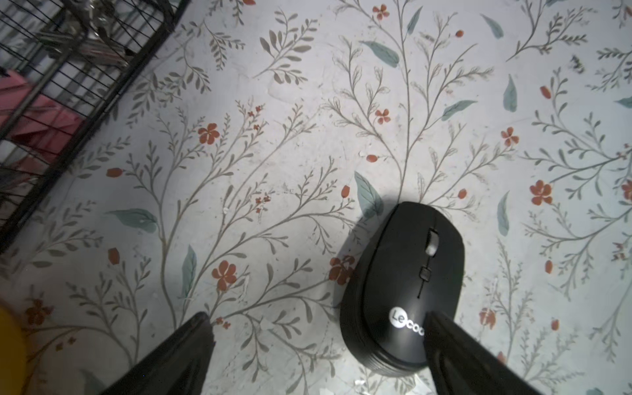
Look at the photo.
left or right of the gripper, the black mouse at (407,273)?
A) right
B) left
A) right
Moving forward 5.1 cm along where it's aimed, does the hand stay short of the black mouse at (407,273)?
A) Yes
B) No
B) No
